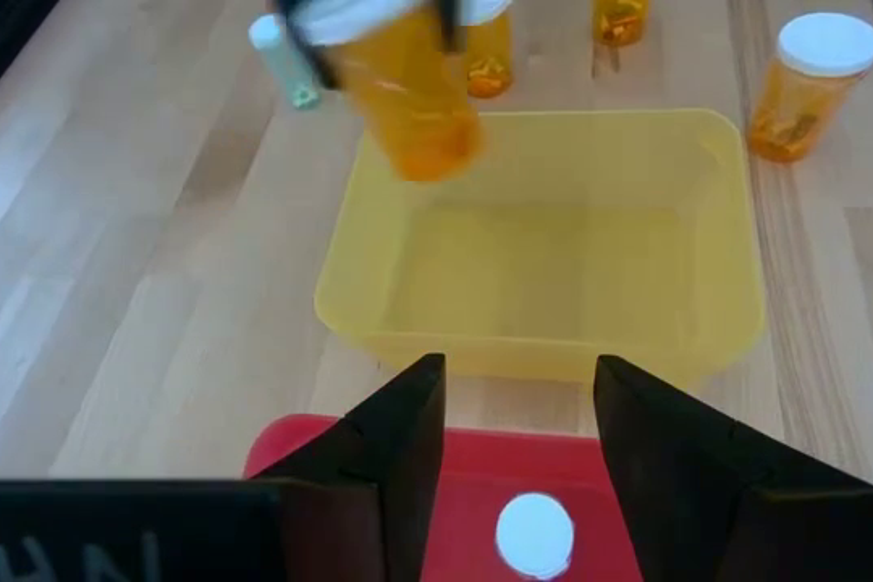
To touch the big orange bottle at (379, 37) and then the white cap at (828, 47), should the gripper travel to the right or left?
right
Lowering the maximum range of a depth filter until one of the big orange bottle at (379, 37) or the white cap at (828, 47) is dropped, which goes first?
the white cap
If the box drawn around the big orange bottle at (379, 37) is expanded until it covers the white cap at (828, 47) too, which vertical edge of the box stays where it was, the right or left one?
left
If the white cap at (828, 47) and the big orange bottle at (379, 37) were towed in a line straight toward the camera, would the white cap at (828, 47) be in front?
no
